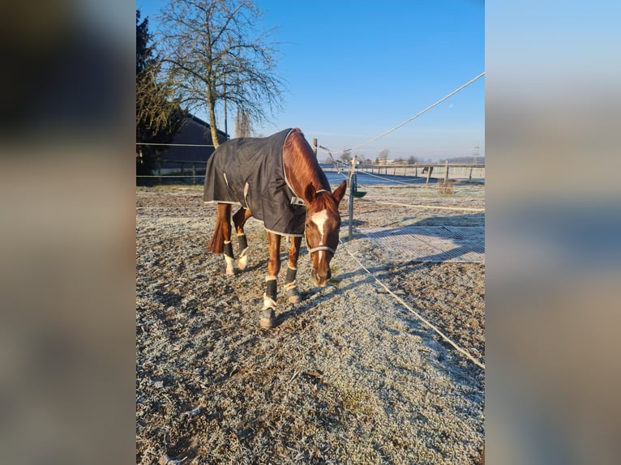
what's the real distance the chestnut horse at (275, 202) to the navy horse blanket at (255, 182)
Round it.
0.4 meters

